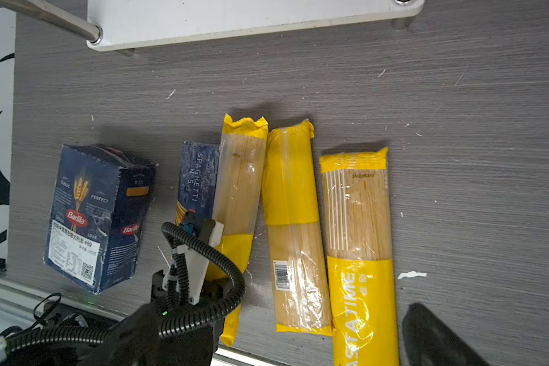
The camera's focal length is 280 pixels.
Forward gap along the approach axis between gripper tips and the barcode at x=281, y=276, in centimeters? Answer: about 20.9 centimeters
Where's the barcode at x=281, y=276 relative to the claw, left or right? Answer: left
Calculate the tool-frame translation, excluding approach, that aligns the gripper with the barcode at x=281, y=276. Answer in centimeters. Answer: left: 1.0 centimeters and down: 21.6 centimeters
